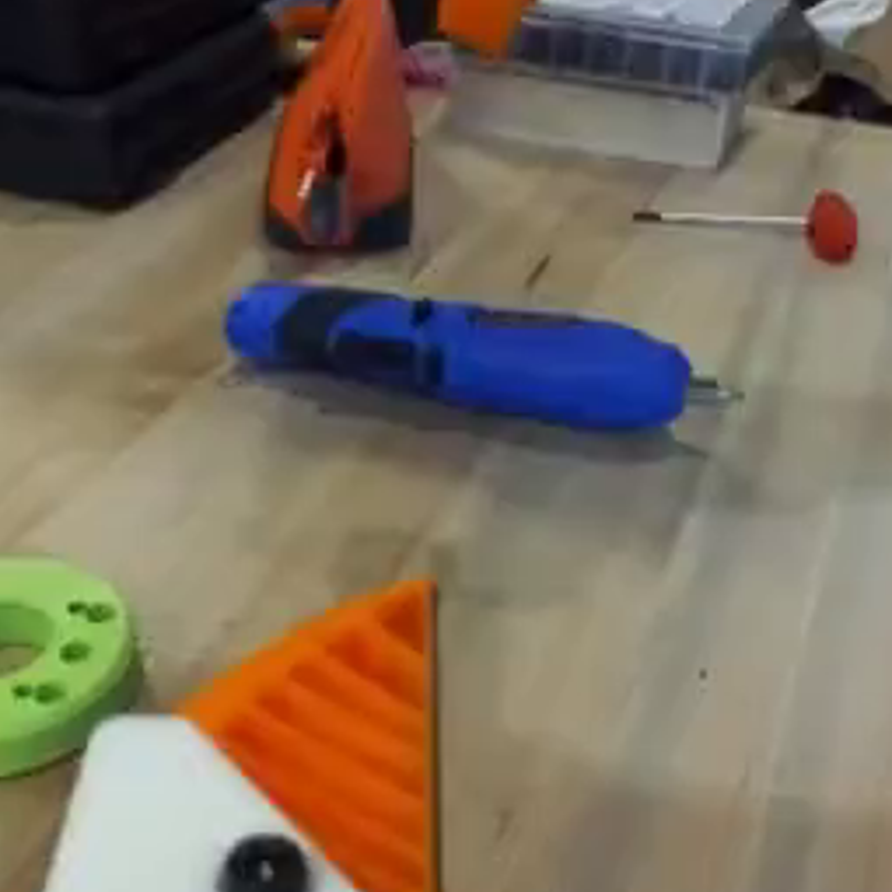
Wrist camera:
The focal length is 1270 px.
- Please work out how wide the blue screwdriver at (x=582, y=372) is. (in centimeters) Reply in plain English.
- The blue screwdriver at (x=582, y=372) has a width of 4.1 centimeters.
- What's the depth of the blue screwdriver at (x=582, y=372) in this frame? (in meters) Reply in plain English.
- From where the picture was taken, the blue screwdriver at (x=582, y=372) is about 0.526 meters away.
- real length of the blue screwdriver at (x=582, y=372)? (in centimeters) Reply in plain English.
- From one end to the other, the blue screwdriver at (x=582, y=372) is roughly 23.0 centimeters.
